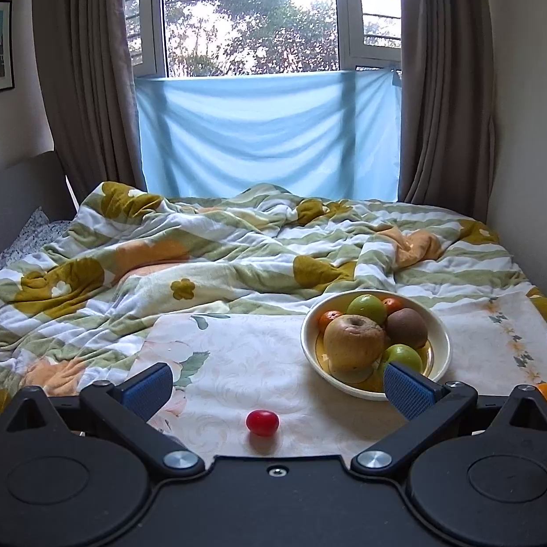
Query: Which way in the image, up or down, should the robot move the kiwi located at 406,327 to put it at the cherry tomato located at 261,423?
Result: down
Query: With the cherry tomato located at 261,423 as the goal, is the required motion of the kiwi to the left or to the right in the image?
Result: left
Query: Looking at the gripper camera image, is the cherry tomato located at 261,423 narrower than 70 mm?
Result: yes
